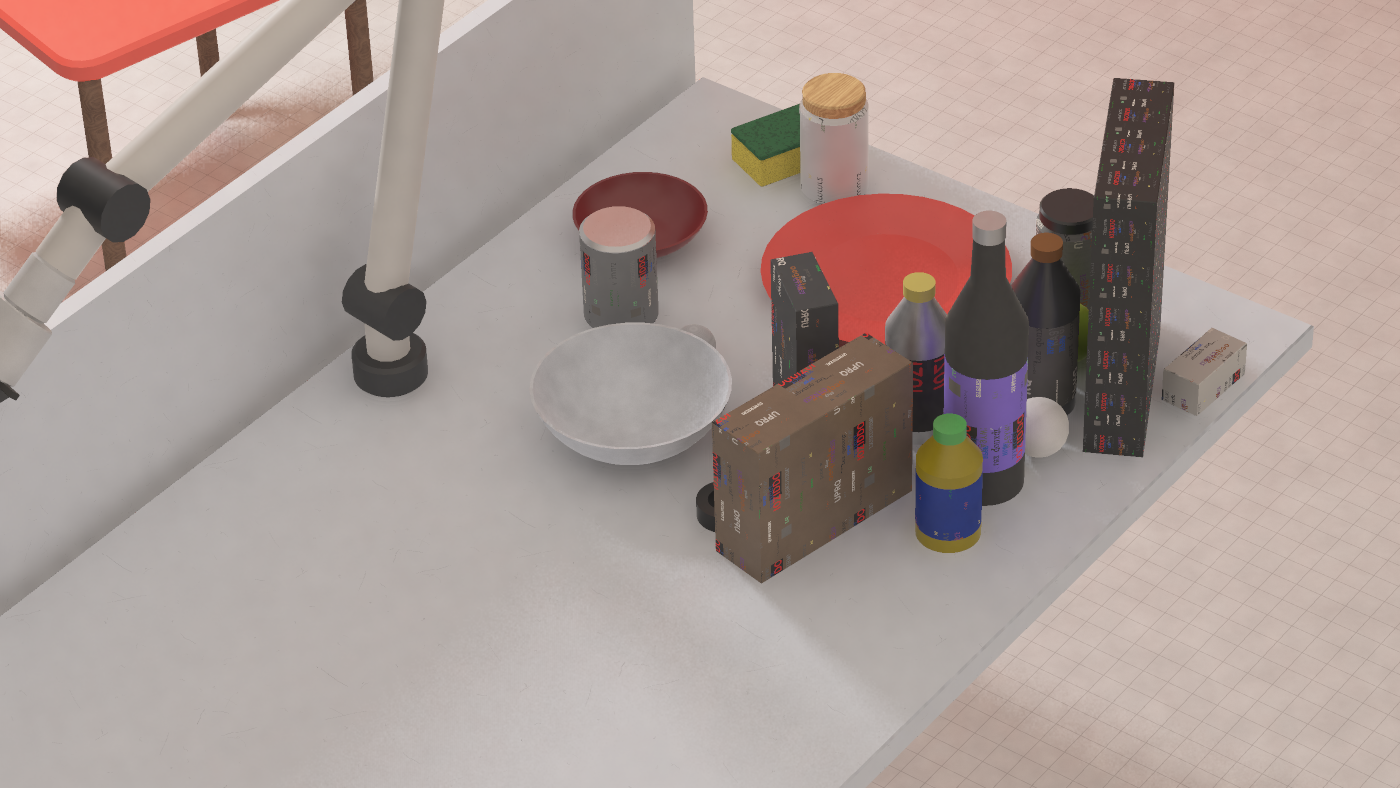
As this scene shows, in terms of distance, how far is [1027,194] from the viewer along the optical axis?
5267 mm

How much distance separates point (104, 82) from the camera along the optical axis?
5527 mm

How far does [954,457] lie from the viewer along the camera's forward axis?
11.909 feet

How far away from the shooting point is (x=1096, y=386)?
12.275 feet

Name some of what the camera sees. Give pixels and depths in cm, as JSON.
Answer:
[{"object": "box", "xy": [1127, 266], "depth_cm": 364.9}, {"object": "ball", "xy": [1045, 427], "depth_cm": 375.2}]

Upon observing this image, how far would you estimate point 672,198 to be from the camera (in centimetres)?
410.0

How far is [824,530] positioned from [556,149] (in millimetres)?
655

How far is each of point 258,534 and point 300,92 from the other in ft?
6.066

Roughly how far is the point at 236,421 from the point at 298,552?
0.706 feet

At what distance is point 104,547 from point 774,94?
1.935 meters

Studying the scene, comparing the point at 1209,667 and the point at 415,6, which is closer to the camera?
the point at 415,6

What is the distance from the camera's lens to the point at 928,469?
363.7cm

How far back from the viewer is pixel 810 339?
12.244 ft

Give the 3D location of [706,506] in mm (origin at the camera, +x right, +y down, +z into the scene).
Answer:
(6, 104, 3718)

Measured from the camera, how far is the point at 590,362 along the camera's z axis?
12.694ft

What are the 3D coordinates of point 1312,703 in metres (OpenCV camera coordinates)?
(0.685, 0.346, 4.502)

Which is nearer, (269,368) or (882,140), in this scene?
(269,368)

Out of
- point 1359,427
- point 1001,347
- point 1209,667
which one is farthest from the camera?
point 1359,427
